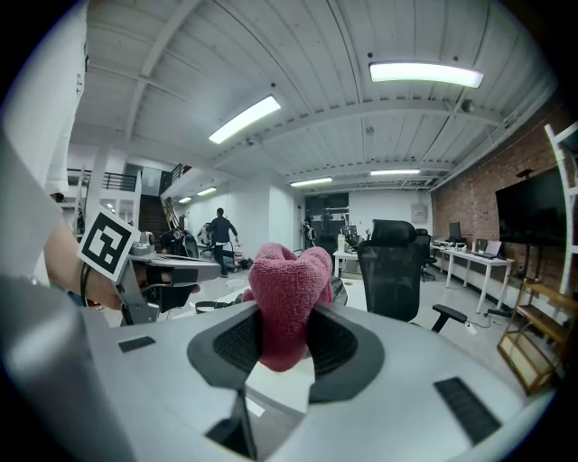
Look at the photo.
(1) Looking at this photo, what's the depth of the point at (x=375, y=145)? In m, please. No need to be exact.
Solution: 2.3 metres
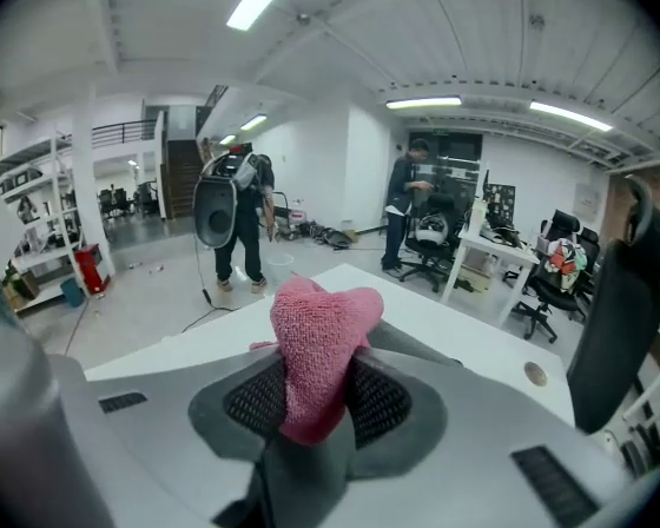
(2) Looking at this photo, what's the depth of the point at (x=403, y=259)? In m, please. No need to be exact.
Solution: 2.5 metres
